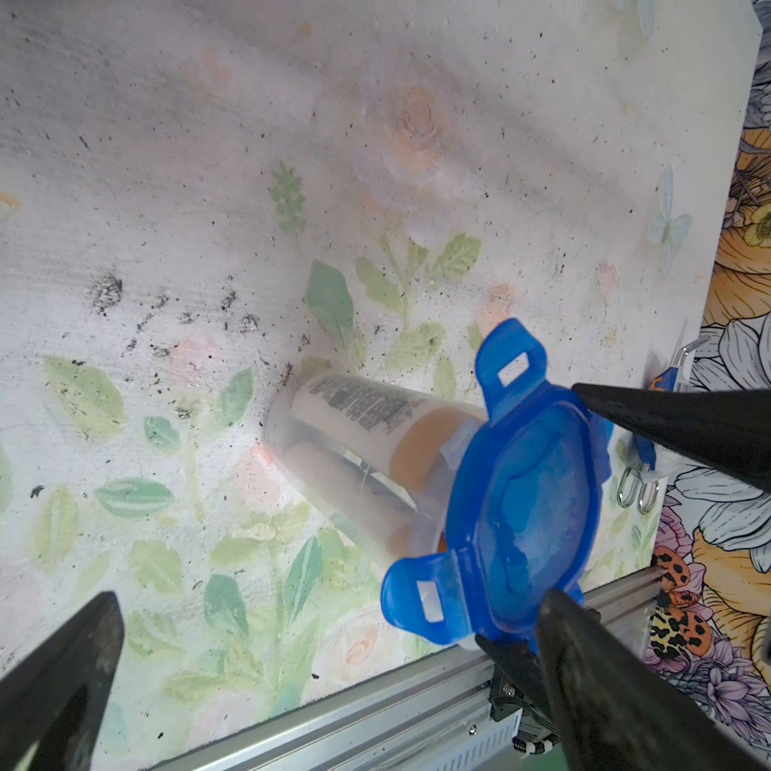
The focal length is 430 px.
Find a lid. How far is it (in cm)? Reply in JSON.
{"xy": [534, 469], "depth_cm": 14.9}
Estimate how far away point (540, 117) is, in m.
0.35
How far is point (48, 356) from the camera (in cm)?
18.9
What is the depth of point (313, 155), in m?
0.24
